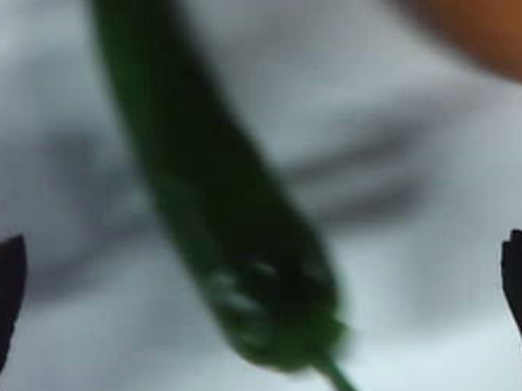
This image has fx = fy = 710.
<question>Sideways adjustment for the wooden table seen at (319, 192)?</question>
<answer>no wooden table in this image</answer>
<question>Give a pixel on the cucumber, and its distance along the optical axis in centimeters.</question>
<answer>(203, 153), 16.2 cm</answer>
